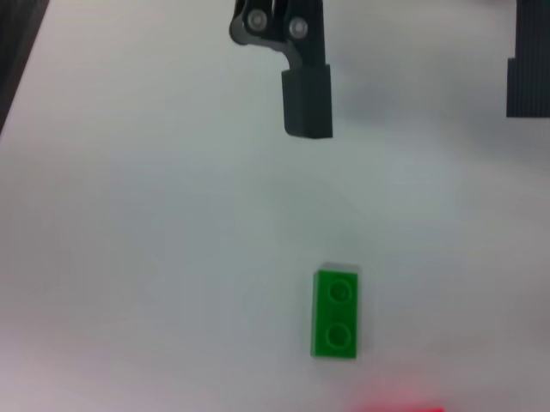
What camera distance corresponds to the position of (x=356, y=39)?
23.4 centimetres

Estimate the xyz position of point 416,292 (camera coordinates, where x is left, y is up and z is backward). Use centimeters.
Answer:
(-5.4, -3.3, -20.6)

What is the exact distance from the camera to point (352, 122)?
223 mm

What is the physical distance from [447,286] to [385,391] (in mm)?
48

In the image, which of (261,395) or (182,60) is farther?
(182,60)

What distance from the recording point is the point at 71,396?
7.37 inches

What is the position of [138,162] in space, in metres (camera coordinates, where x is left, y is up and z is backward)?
(0.058, 0.019, -0.213)

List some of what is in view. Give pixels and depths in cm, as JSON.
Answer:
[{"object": "green block", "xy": [336, 313], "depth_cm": 19.2}]

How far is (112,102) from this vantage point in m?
0.219

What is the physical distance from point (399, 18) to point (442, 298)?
0.414 feet

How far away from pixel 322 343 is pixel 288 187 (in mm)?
64

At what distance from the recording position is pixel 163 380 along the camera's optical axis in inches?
7.52

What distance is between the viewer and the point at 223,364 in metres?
0.194

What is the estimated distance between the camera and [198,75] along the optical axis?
0.225 meters

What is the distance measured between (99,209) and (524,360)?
175mm

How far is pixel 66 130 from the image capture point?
215 mm

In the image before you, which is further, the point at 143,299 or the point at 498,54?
the point at 498,54
